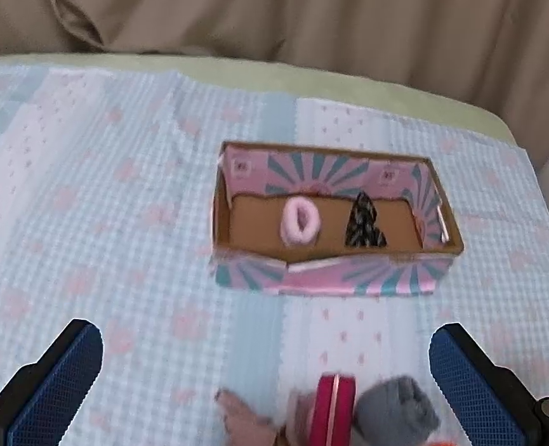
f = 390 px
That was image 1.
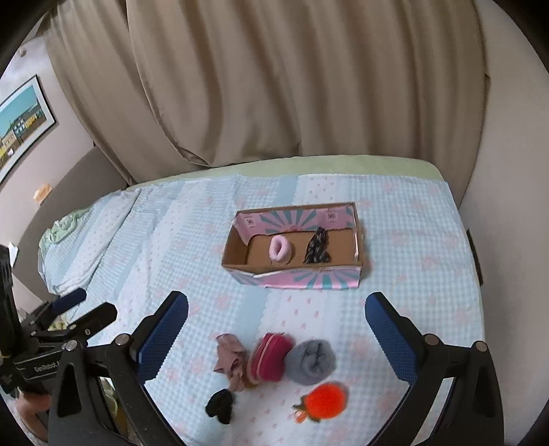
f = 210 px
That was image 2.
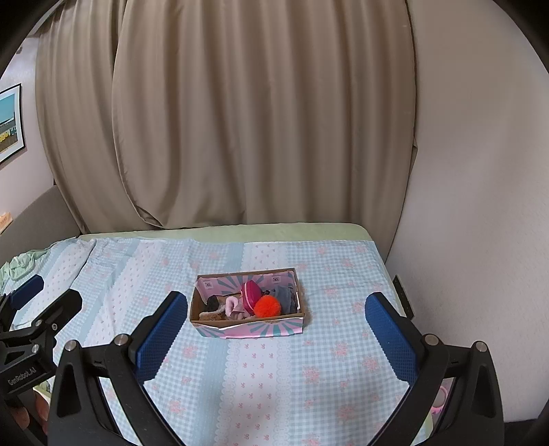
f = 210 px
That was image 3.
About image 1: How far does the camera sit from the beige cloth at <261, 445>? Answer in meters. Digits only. 0.342
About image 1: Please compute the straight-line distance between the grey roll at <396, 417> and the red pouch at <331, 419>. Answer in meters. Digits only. 0.070
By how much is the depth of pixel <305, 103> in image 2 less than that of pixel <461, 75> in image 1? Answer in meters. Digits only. 0.195
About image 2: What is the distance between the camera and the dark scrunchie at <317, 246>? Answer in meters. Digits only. 0.497
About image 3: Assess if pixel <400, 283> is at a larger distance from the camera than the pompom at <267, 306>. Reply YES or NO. YES
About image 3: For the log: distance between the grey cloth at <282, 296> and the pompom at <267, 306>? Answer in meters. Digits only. 0.072
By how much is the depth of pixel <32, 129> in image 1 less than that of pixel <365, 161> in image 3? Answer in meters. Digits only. 0.183
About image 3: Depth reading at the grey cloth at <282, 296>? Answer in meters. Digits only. 0.582
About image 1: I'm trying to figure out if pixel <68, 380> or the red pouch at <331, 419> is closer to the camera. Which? pixel <68, 380>
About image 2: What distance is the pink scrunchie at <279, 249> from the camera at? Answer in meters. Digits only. 0.525
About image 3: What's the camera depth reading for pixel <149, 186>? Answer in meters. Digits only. 0.836
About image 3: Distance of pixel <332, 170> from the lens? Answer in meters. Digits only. 0.881
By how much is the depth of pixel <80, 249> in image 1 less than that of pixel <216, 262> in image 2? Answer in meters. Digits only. 0.094
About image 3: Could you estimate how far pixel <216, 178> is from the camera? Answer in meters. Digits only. 0.882
